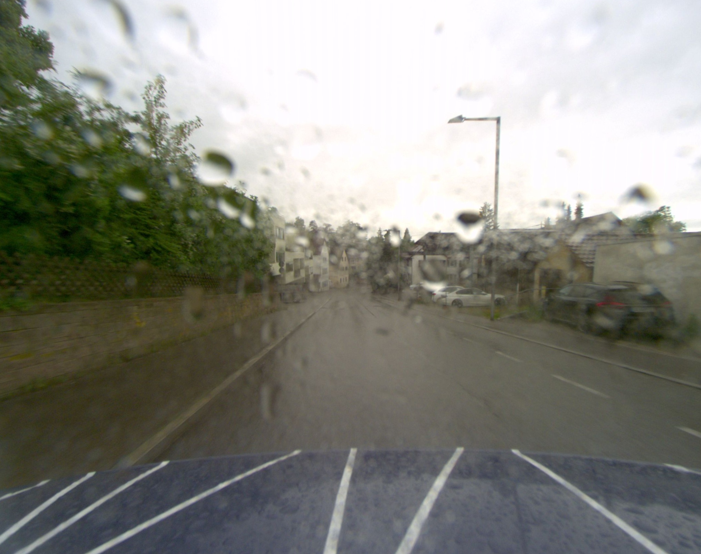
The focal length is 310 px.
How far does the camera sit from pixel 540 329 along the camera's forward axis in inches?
424

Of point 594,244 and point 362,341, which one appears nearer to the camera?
point 362,341

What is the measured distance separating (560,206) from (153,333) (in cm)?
6190

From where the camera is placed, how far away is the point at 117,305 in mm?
6422

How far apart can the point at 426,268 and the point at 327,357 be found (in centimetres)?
5168

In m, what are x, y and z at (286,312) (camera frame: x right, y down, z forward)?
(-3.88, 2.22, 19.23)

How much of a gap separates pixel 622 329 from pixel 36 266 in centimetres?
1260

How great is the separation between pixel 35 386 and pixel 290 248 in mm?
43269

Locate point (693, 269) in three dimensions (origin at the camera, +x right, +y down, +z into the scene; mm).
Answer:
(8581, -181, 7761)

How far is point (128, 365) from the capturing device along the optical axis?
6.01 m

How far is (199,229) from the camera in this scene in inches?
421

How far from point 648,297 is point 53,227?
1314cm

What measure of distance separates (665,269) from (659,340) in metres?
1.99

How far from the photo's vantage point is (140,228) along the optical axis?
783 centimetres

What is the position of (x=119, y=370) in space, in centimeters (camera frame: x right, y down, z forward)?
(-430, 174, 585)

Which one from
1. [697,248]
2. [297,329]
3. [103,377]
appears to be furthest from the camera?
[297,329]

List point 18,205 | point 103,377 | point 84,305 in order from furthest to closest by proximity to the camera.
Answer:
point 84,305, point 103,377, point 18,205

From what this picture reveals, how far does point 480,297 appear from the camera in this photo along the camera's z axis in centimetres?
2135

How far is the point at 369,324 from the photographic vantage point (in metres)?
13.9

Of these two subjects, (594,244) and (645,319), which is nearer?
(645,319)

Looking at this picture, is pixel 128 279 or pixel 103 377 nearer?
pixel 103 377

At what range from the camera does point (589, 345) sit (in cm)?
785

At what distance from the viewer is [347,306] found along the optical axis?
86.7 ft
